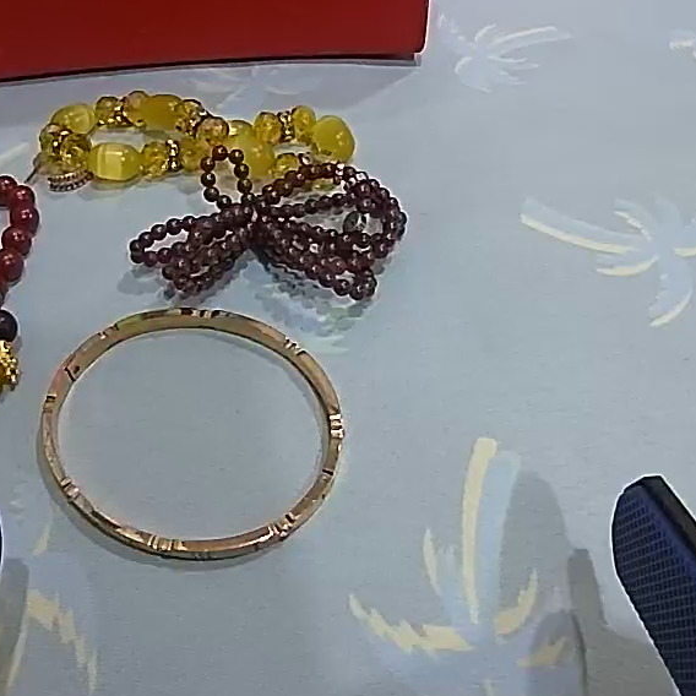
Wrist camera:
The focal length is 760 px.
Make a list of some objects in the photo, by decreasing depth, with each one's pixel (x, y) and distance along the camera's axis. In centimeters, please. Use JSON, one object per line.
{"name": "translucent yellow bead bracelet", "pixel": [181, 131], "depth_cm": 20.6}
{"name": "dark red bead bracelet", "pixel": [332, 224], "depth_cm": 18.5}

